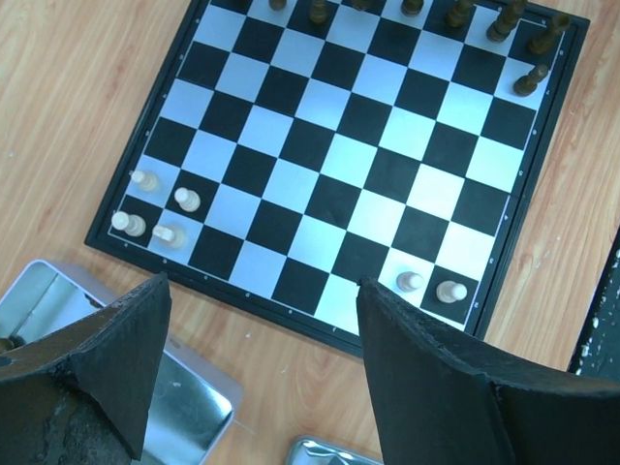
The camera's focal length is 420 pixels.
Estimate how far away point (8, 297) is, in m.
0.312
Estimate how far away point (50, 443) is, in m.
0.066
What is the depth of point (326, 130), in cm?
33.7
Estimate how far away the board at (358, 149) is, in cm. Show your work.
True span ≈ 31.3 cm
Edge pixels: (156, 80), (526, 206)
Apparent span = sqrt((526 - 156)^2 + (206 - 80)^2) = 391 px
Distance = focal length * true span / apparent span = 420 * 31.3 / 391 = 33.6 cm
